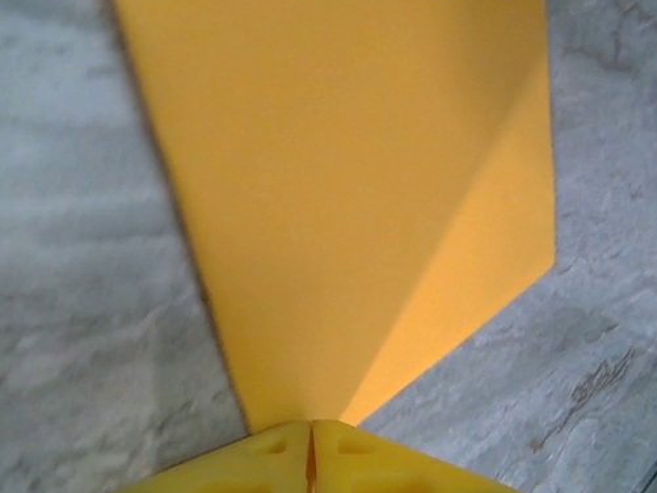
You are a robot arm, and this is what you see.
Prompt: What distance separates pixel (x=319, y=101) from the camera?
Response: 3.2 in

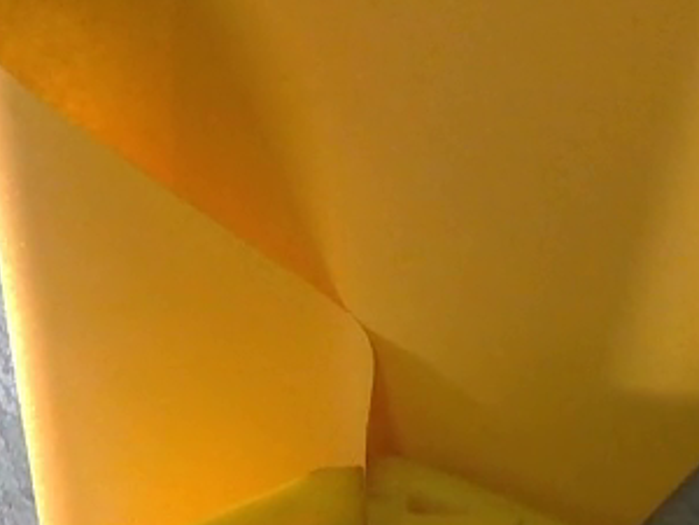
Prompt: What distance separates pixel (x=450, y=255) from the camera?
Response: 3.5 in

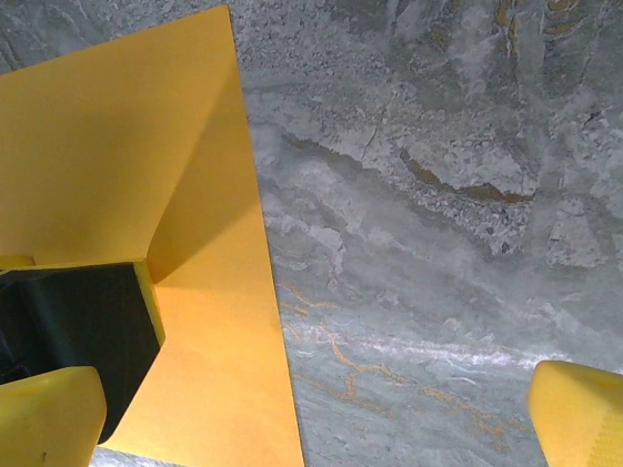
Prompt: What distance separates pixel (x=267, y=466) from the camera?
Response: 7.6 in

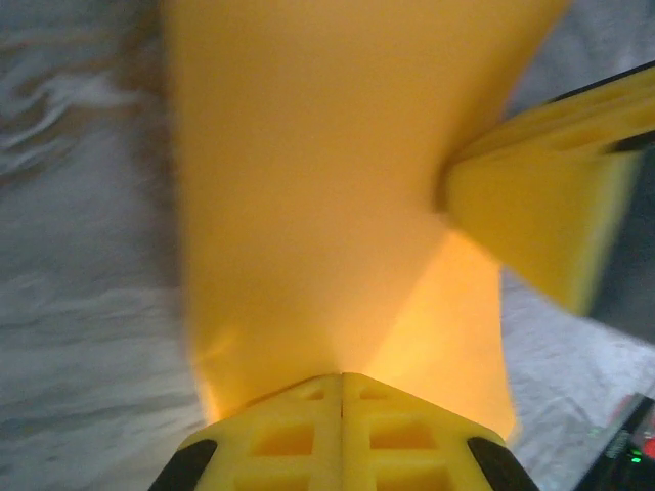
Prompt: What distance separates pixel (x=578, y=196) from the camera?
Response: 2.9 in

